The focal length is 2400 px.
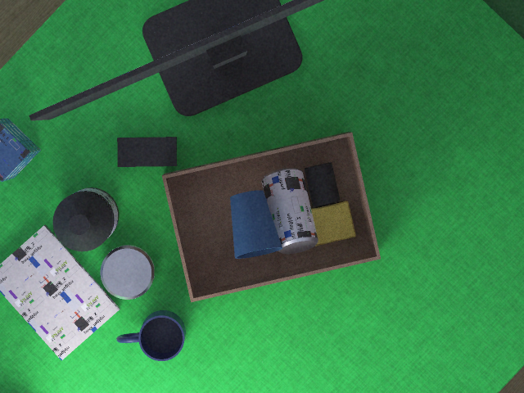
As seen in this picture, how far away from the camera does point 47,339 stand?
3.799m

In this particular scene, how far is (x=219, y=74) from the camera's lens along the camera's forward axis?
12.456 ft

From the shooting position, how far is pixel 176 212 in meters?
3.811

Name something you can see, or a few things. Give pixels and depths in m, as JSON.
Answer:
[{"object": "can", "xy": [290, 210], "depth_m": 3.714}, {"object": "mug", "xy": [159, 336], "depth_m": 3.816}]

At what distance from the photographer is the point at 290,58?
3797 mm

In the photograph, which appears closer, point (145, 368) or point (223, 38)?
point (223, 38)

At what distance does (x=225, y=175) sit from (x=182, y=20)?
0.254 m

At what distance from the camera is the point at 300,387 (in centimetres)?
382.6

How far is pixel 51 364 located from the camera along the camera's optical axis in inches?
150.39

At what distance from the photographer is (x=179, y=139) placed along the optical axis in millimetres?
3809

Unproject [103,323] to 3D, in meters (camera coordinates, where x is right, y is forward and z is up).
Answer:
(-0.252, 3.819, -0.202)

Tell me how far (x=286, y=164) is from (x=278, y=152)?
2.3 centimetres

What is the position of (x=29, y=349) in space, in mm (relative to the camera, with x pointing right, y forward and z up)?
(-369, 3818, -243)

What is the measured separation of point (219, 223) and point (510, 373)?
522 mm

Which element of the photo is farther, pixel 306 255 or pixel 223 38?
pixel 306 255

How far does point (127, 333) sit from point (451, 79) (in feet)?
2.142

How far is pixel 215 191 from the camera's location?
3.810 meters

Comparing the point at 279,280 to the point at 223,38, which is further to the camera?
the point at 279,280
